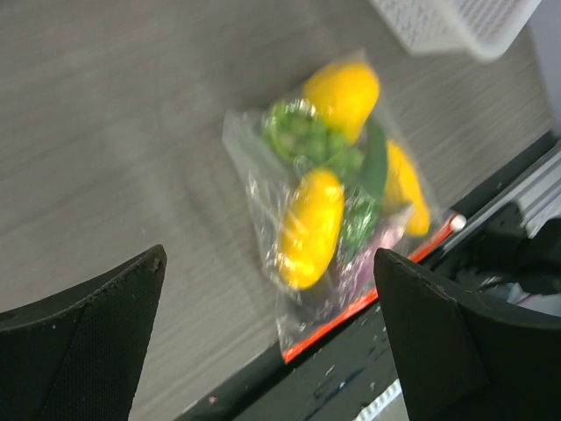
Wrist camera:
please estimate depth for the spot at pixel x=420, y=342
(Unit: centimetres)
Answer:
10.4 centimetres
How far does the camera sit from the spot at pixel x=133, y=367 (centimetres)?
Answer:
11.0 centimetres
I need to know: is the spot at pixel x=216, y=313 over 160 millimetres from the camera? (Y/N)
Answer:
Y
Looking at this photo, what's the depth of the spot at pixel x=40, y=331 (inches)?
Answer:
2.6 inches
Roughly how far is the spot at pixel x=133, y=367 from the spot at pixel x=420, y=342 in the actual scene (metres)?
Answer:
0.090 metres
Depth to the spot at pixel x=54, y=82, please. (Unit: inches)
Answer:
11.3 inches
